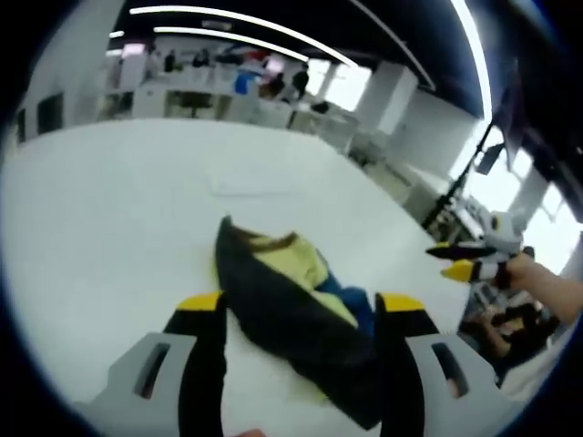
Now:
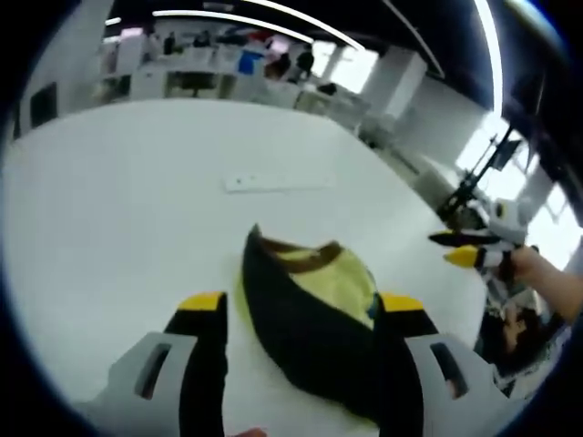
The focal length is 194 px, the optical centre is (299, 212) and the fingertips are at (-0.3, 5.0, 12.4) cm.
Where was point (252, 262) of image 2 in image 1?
[225, 248]
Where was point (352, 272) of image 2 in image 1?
[307, 256]
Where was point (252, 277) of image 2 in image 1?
[225, 260]
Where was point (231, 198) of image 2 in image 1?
[216, 200]
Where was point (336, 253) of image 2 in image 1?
[294, 240]
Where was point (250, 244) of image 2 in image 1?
[222, 233]
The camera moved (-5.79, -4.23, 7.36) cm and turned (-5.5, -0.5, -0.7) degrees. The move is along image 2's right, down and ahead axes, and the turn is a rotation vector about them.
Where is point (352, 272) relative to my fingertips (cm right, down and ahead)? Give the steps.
In image 1: (307, 256)
Lens distortion: too large to triangulate
Depth ≈ 25.4 cm
Right of the camera ≈ 7.5 cm
Down from the camera ≈ 8.3 cm
Offset = (right, down, depth) - fingertips = (7.5, 8.3, 25.4) - (-0.3, 5.0, 12.4) = (7.8, 3.3, 13.0) cm
Between the fingers? no
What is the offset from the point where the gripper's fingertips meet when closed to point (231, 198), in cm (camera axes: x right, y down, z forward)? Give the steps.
In image 1: (216, 200)
Lens distortion: small
Without the rotation = (216, 200) rotated by (5.5, 0.5, 0.7) degrees = (217, 180)
Disparity in y = 180 - 198 = -18 px
Pixels from centre = 180 - 212 = -32 px
Depth = (focal length * move down - pixels from centre * move ahead) / disparity = (194 * (-4.23) - (-32) * 7.36) / (-18) = (-820.62 - (-235.52)) / (-18) = -585.1 / (-18) = 32.5 cm
Right of the camera ≈ -11.8 cm
Down from the camera ≈ -2.4 cm
Offset = (right, down, depth) - fingertips = (-11.8, -2.4, 32.5) - (-0.3, 5.0, 12.4) = (-11.5, -7.4, 20.1) cm
Between the fingers? no
